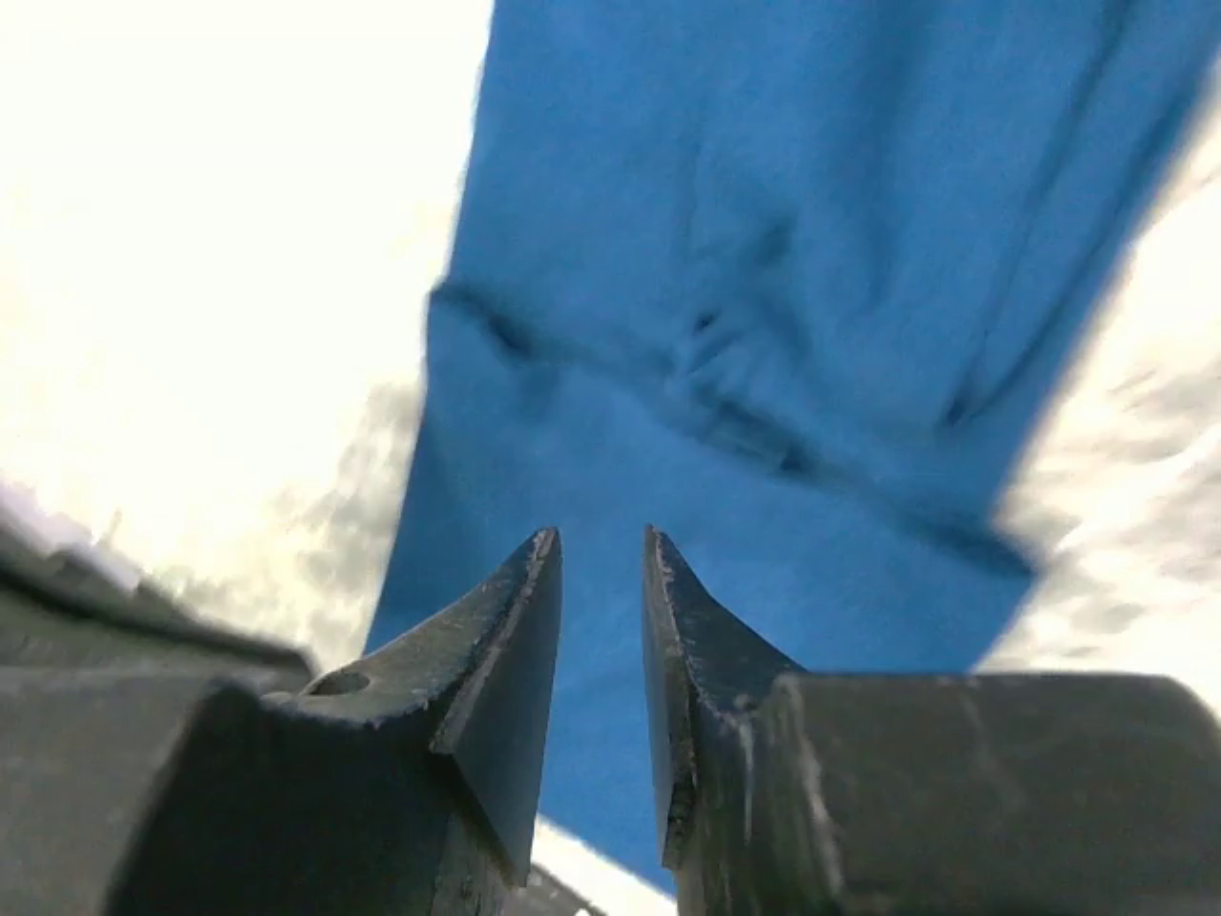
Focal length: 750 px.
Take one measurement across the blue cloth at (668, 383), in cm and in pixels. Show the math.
True size ≈ 20.8 cm
Opposite edges: (427, 331), (1013, 458)
Apparent size = √((1013 - 427)² + (458 - 331)²) = 600 px
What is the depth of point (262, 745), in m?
0.04
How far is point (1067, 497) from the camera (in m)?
0.20
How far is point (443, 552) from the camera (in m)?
0.31
